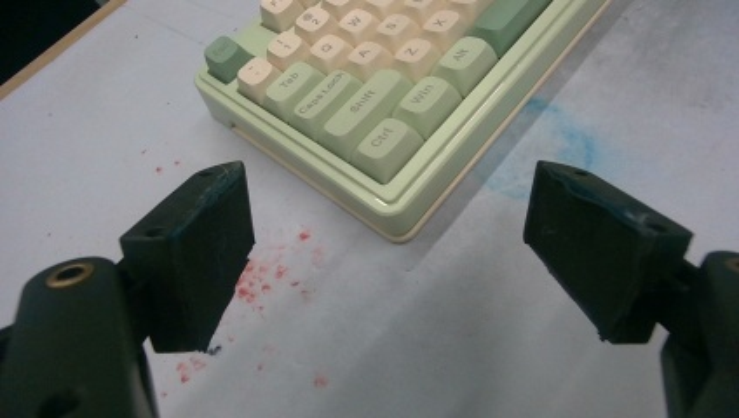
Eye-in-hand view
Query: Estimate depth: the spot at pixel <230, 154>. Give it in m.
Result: approx. 0.200 m
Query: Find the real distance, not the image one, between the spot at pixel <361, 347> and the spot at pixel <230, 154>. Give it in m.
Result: approx. 0.126 m
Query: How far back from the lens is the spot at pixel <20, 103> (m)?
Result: approx. 0.306 m
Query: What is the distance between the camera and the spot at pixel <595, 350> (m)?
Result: approx. 0.109 m
